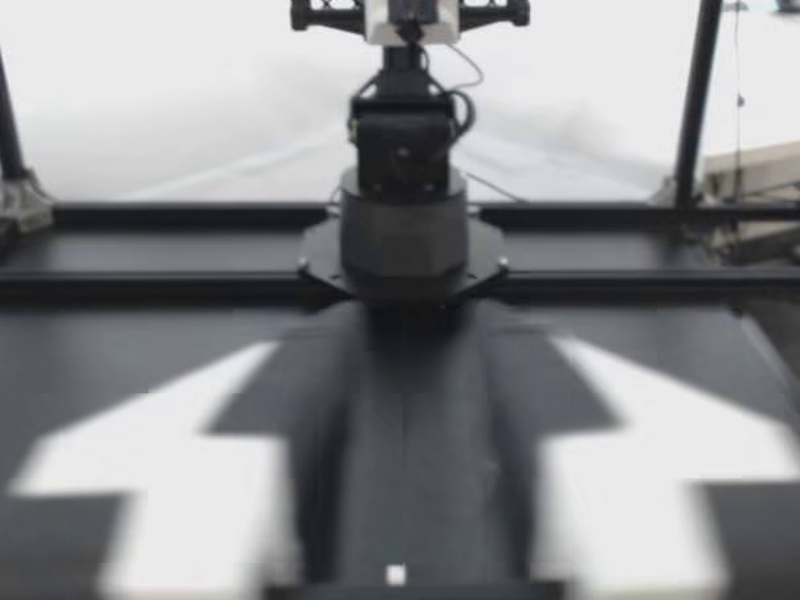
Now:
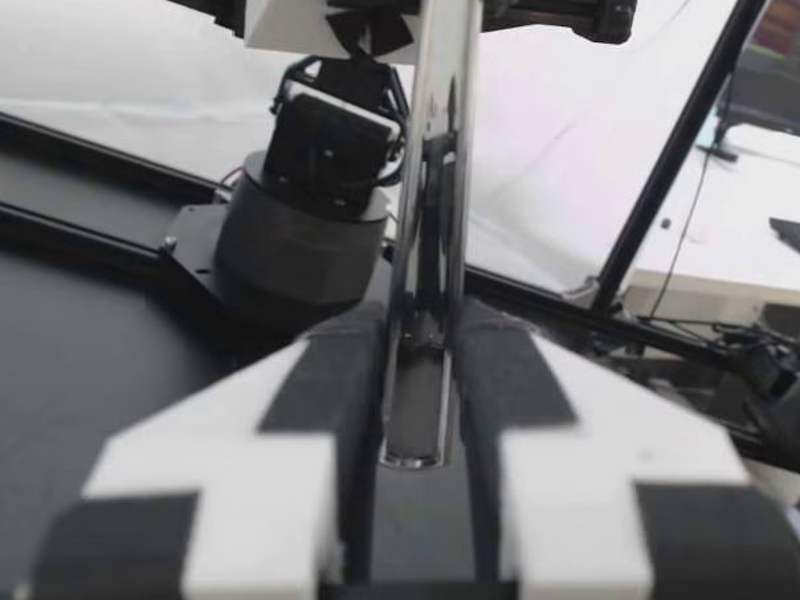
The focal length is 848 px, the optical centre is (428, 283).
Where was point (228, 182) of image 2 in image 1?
[335, 198]
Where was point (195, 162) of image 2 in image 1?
[304, 190]
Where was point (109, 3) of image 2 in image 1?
[196, 84]
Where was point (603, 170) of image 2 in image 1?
[650, 79]
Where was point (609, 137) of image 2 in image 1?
[646, 49]
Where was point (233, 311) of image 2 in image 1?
[368, 300]
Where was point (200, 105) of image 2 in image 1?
[294, 141]
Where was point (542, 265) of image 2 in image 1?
[623, 180]
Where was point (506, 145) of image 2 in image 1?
[558, 86]
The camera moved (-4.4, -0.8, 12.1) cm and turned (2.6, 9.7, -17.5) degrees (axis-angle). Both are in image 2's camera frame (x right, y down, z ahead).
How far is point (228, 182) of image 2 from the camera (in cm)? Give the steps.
Same point in image 1: (335, 198)
Lens distortion: small
With the camera's turn undone = (335, 198) rotated by (-2.6, -9.7, 17.5) degrees = (214, 187)
Shift in x = 214 − 228 = -14 px
Pixels from centre = 214 − 428 = -214 px
Depth = (focal length × move right − pixels from centre × move ahead) ÷ shift = (848 × (-4.4) − (-214) × 12.1) ÷ (-14) = (-3731.2 − (-2589.4)) ÷ (-14) = -1141.8 ÷ (-14) = 81.6 cm
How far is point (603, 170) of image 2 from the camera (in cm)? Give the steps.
Same point in image 1: (650, 79)
Lens distortion: small
With the camera's turn undone = (650, 79) rotated by (-2.6, -9.7, 17.5) degrees = (545, 176)
Shift in x = 545 − 603 = -58 px
Pixels from centre = 545 − 428 = 117 px
Depth = (focal length × move right − pixels from centre × move ahead) ÷ shift = (848 × (-4.4) − 117 × 12.1) ÷ (-58) = (-3731.2 − 1415.7) ÷ (-58) = -5146.9 ÷ (-58) = 88.7 cm
